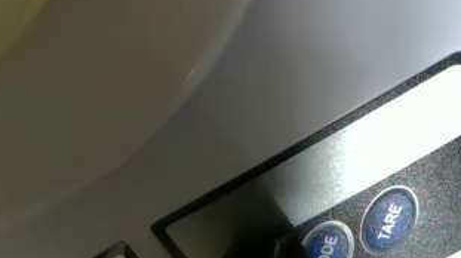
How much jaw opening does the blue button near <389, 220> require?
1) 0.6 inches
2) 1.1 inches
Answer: 1
